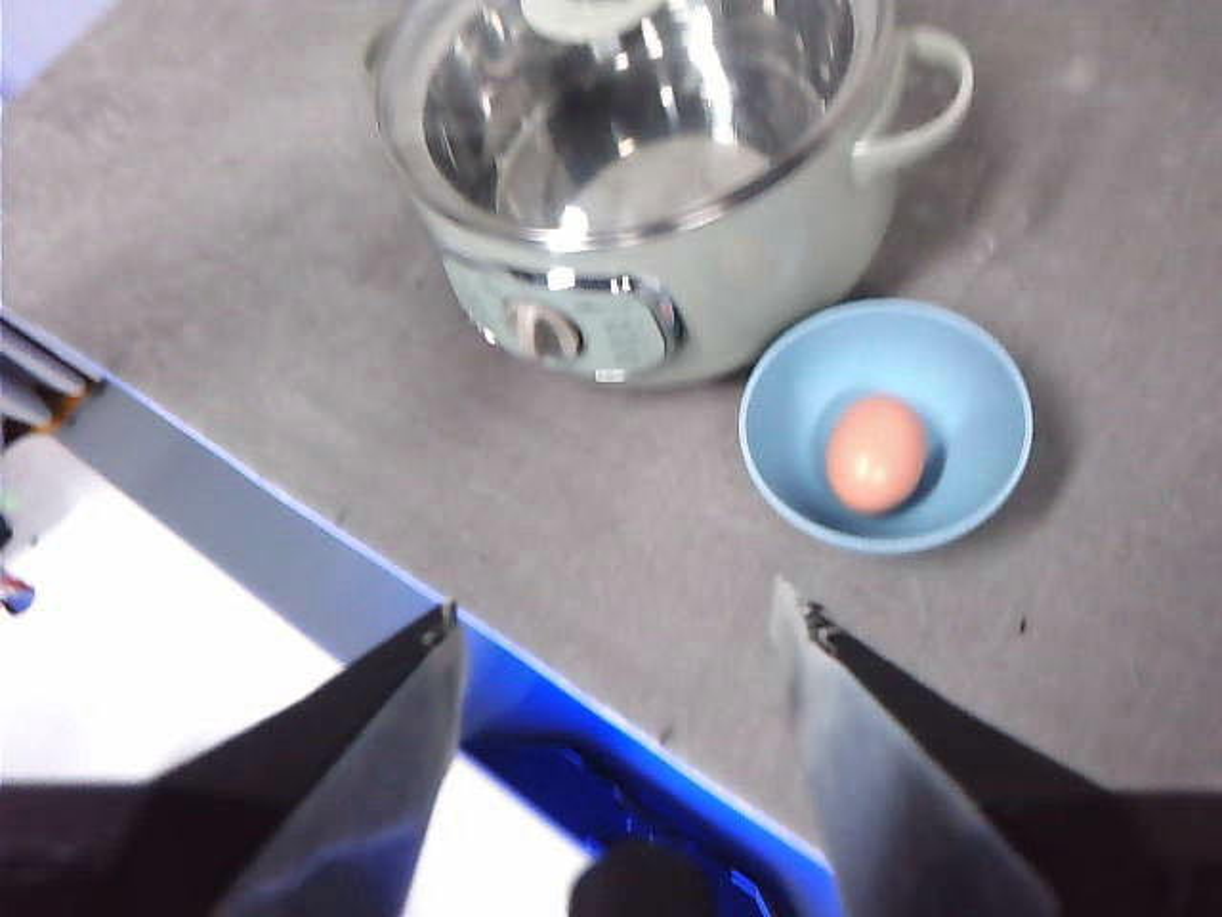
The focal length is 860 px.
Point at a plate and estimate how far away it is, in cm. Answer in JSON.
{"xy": [963, 362], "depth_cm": 38.9}
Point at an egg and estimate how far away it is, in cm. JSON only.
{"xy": [879, 449], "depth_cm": 38.2}
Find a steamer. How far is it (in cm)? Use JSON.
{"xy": [764, 247], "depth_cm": 36.2}
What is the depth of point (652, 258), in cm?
34.9
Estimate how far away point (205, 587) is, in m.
0.48
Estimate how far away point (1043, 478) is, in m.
0.40
